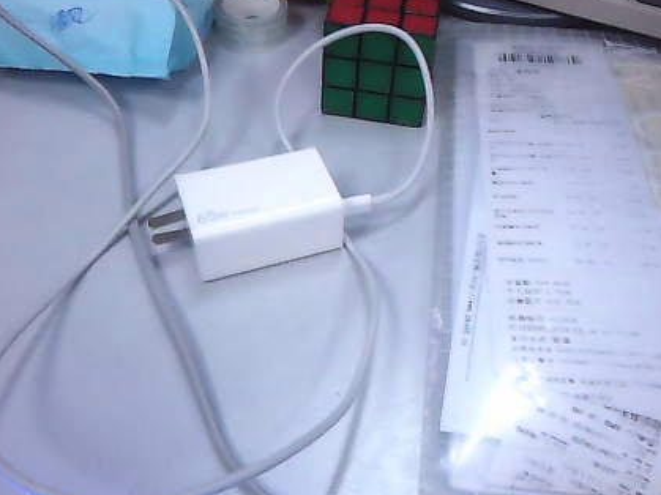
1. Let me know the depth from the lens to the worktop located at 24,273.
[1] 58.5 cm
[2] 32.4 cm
[2]
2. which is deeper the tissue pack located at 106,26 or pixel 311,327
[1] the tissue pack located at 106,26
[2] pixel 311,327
[1]
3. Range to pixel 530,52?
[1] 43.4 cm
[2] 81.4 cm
[1]
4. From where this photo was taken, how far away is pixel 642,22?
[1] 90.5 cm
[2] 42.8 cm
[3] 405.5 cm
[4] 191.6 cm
[2]
